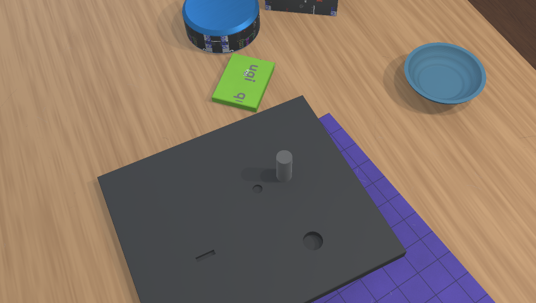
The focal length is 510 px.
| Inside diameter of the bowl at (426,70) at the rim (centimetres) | 7.3 |
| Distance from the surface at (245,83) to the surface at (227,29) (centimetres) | 6.1 |
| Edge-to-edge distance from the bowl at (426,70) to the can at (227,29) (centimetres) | 16.5 |
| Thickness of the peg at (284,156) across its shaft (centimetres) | 1.4 |
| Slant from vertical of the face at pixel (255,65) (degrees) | 90 |
